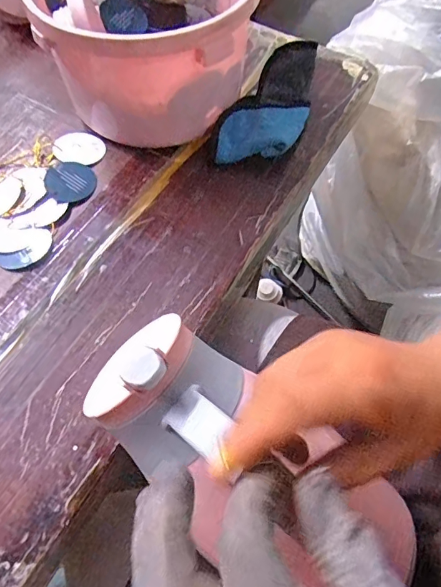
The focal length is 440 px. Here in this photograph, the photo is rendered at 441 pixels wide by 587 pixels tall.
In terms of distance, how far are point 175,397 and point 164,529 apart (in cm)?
9.4

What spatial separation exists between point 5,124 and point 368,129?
501mm

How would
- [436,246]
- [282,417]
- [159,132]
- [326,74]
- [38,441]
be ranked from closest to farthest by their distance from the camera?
1. [282,417]
2. [38,441]
3. [159,132]
4. [326,74]
5. [436,246]

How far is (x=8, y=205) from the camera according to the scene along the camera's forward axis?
0.43 m

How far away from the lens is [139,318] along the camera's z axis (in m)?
0.38

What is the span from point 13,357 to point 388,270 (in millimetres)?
538

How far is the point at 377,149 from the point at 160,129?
38.2 centimetres

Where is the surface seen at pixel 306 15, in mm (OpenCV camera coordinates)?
(336, -1089, 1707)

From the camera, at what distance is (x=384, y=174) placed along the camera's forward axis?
2.270 ft

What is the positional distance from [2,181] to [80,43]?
0.16m

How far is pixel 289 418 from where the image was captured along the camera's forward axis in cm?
17.9

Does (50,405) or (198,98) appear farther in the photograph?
(198,98)

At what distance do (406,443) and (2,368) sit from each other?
309 millimetres

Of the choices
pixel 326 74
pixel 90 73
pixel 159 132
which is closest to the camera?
pixel 90 73

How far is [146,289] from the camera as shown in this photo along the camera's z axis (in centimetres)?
39.7

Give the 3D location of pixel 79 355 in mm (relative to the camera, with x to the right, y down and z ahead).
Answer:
(-118, 52, 366)

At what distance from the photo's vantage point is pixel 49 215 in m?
0.43

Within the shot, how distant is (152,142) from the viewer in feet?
1.57

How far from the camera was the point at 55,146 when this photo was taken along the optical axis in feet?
1.55

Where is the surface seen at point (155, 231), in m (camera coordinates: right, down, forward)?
(-0.064, -0.062, 0.431)

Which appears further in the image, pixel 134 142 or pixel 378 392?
pixel 134 142

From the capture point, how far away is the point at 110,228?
432 millimetres

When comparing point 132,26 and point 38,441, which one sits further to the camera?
point 132,26
